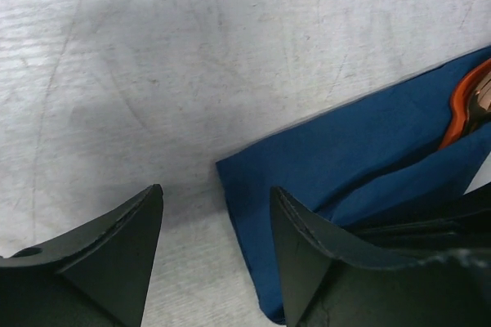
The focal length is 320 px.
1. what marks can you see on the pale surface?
it has faint scratches and scuffs all over it.
2. What is the lateral distance, with direction, from the gripper tips to the spot at <461, 106>?
right by 146 mm
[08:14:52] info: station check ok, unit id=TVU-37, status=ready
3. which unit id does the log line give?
the log line gives the unit id as TVU-37.
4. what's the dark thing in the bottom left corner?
one of the gripper's fingers
5. The spot at <461, 106>: how far in front of the fingers, along the direction the hand points?
66 mm
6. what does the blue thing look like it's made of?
some kind of fabric
